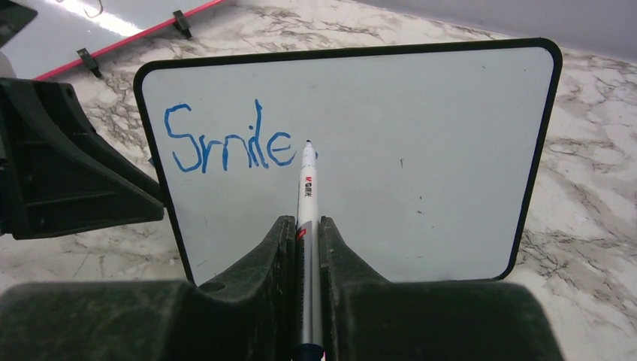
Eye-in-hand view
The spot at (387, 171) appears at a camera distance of 10.3 inches.
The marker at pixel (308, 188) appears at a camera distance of 6.2 inches.
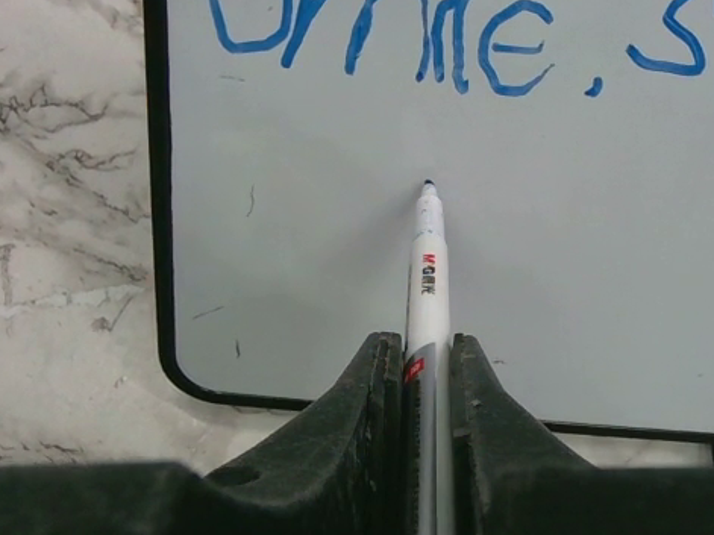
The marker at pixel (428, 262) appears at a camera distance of 6.3 inches.
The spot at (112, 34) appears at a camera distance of 13.1 inches.
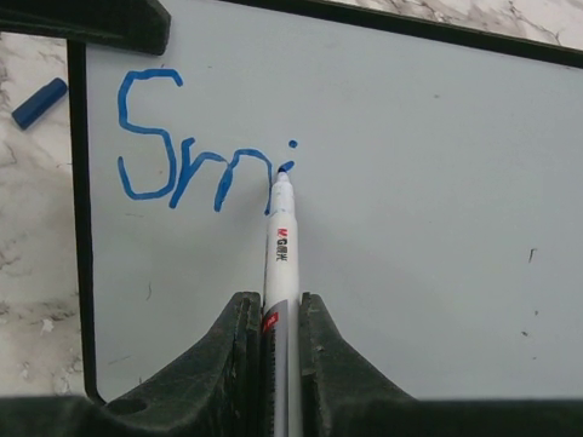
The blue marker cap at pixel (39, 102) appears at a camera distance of 13.5 inches.
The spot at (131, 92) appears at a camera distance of 7.1 inches.
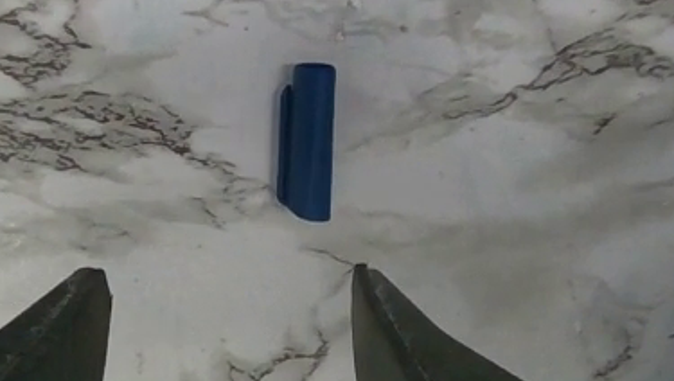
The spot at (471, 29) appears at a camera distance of 8.4 inches.
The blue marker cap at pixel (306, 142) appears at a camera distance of 8.0 inches.
